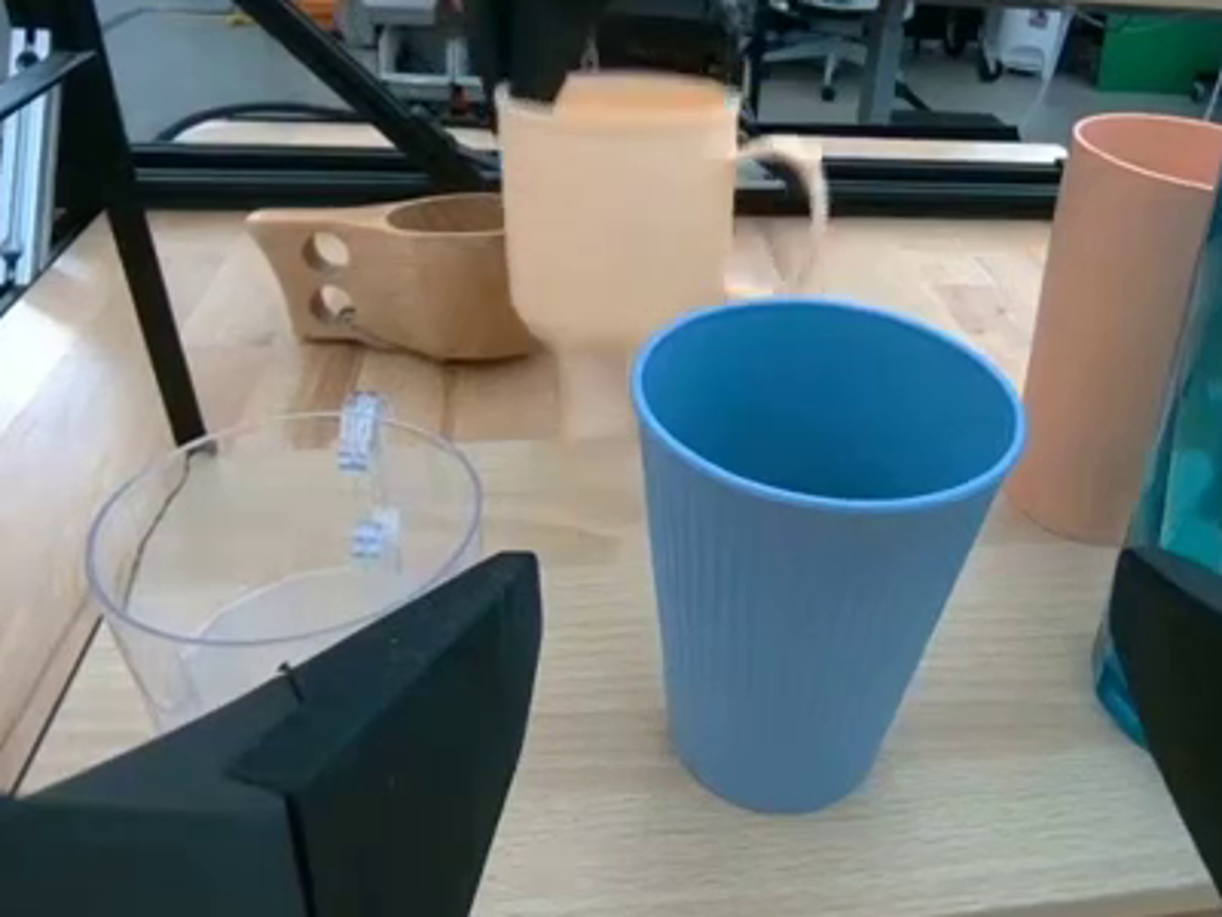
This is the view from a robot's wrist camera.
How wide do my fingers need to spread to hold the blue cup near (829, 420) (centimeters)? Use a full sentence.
The width across the blue cup near (829, 420) works out to 6.7 cm.

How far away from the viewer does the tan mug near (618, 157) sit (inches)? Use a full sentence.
The range from the camera to the tan mug near (618, 157) is 13.3 in.

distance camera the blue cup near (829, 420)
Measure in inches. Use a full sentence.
The camera is separated from the blue cup near (829, 420) by 9.8 in.

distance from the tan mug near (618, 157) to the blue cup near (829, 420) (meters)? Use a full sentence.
A straight line from the tan mug near (618, 157) to the blue cup near (829, 420) would be 0.140 m long.

